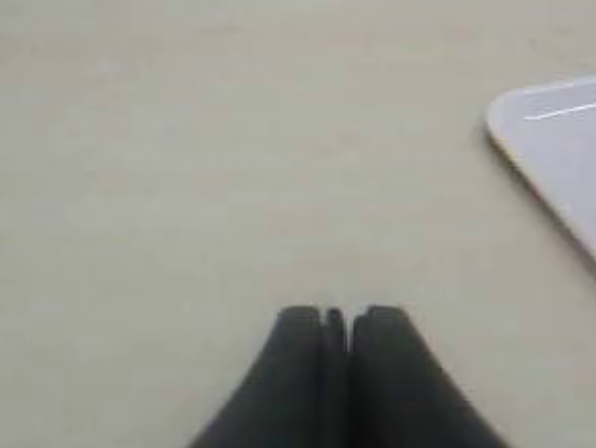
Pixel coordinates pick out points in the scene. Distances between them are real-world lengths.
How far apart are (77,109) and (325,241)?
161mm

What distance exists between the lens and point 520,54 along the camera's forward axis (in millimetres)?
545

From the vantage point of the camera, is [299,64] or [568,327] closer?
[568,327]

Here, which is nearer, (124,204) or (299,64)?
(124,204)

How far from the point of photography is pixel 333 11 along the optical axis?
588 mm

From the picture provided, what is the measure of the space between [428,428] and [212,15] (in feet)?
1.716

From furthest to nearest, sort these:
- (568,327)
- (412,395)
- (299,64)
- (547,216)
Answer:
(299,64) → (547,216) → (568,327) → (412,395)

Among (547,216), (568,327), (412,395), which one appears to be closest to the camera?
(412,395)

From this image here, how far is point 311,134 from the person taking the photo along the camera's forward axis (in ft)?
1.595

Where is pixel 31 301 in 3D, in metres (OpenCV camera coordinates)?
(-0.102, 0.029, 0.398)

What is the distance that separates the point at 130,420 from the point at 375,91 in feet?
0.765

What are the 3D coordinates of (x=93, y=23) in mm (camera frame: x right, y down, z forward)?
(-117, -115, 580)

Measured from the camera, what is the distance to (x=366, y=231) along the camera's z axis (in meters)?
0.426

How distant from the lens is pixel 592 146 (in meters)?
0.470

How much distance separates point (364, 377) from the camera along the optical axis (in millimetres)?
99

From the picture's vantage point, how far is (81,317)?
0.390m

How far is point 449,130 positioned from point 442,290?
11.6 cm

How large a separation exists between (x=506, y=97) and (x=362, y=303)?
159 mm

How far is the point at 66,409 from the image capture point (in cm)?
35.6

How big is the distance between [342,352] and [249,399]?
0.048 feet

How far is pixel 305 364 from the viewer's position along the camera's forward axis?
0.327 feet

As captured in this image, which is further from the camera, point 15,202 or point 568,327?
point 15,202

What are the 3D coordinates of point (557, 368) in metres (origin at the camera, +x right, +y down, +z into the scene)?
(0.093, 0.052, 0.362)
